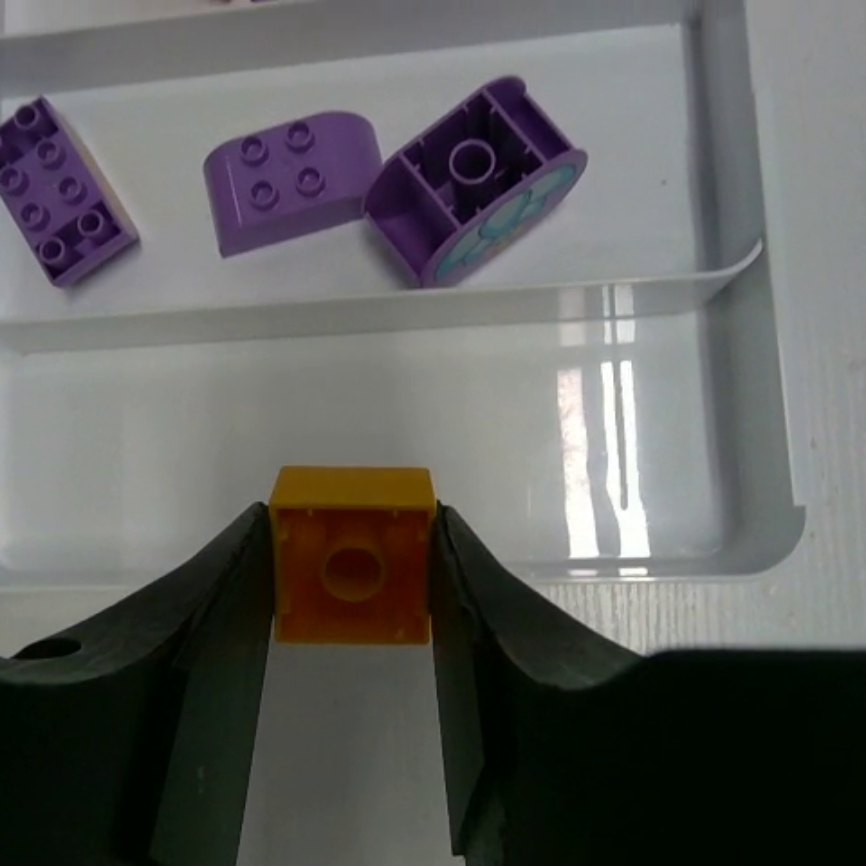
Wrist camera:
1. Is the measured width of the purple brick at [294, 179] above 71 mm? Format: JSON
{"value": false}
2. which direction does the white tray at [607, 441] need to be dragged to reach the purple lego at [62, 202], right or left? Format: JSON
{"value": "left"}
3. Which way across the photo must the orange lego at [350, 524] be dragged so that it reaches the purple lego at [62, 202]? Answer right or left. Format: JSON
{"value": "left"}
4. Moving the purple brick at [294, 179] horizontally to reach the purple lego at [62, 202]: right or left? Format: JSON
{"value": "left"}
